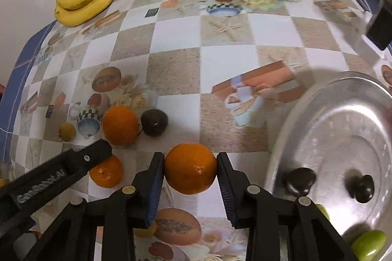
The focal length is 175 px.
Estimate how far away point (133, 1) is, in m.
0.281
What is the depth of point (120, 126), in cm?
15.6
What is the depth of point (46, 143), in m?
0.215
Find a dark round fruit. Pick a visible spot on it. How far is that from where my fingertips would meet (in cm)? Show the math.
Where the fingertips would meet: pixel (190, 160), depth ≈ 12.9 cm
Dark round fruit: pixel (154, 122), depth ≈ 16.4 cm
Ahead = object depth − fingertip depth = 16.4 − 12.9 = 3.5 cm
Right of the fingertips ≈ -3.3 cm
Down from the fingertips ≈ -2.7 cm
Straight-line distance = √(ahead² + right² + down²) = √(3.5² + (-3.3)² + (-2.7)²) = 5.5 cm
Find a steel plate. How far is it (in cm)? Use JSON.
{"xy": [332, 116], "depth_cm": 13.7}
